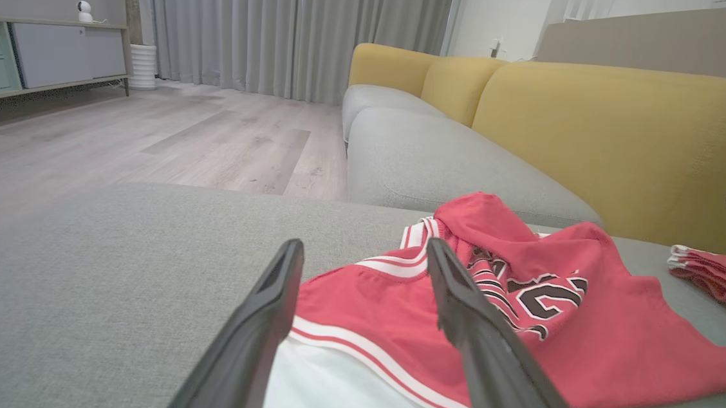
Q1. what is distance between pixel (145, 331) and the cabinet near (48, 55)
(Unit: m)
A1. 2.348m

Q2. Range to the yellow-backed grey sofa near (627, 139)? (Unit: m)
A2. 0.737m

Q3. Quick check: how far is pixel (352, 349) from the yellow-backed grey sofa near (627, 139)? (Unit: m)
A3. 0.866m

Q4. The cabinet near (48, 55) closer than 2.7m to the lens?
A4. yes

